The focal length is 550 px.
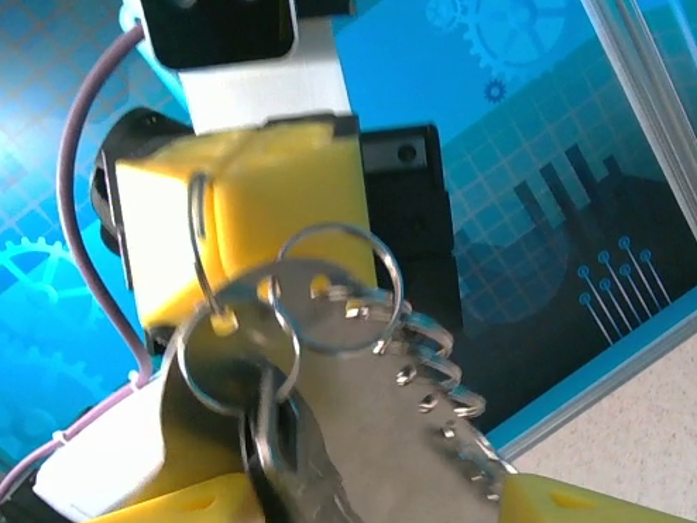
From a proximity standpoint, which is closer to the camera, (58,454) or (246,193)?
(246,193)

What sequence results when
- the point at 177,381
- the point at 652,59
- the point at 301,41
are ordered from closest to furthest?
the point at 177,381, the point at 301,41, the point at 652,59

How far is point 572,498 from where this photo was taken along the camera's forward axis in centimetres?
7.6

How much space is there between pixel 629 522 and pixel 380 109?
0.692 metres

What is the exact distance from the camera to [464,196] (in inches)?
29.95

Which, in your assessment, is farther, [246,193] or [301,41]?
[301,41]

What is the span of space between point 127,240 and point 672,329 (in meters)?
0.875

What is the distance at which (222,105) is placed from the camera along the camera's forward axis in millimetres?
177

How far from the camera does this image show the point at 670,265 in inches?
32.13

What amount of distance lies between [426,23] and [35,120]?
48.6cm

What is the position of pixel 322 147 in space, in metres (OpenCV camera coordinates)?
(-0.005, -0.022, 0.111)

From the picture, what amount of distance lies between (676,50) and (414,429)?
0.758m

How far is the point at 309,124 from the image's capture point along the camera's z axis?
0.462 feet

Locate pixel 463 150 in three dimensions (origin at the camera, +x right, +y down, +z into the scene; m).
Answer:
(0.155, -0.149, 0.745)

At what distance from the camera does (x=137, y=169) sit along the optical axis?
0.109 meters

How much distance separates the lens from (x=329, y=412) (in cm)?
8.5

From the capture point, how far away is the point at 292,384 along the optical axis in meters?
0.081

